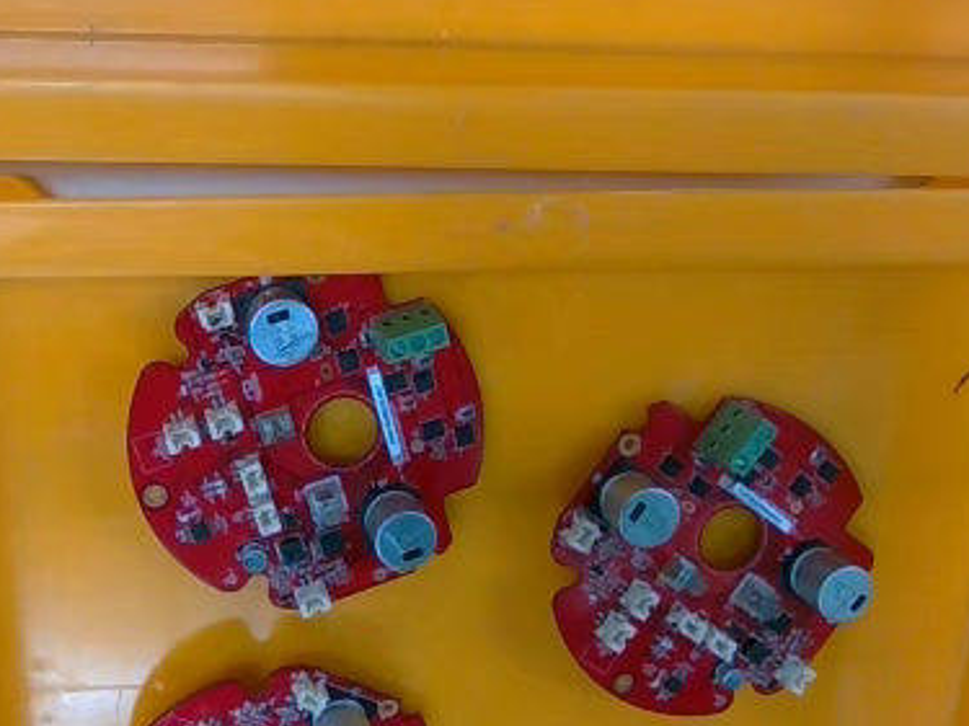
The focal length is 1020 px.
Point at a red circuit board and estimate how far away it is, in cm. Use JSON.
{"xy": [797, 492], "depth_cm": 27.6}
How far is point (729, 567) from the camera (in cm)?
28.2
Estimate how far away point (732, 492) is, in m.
0.27
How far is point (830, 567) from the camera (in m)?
0.27
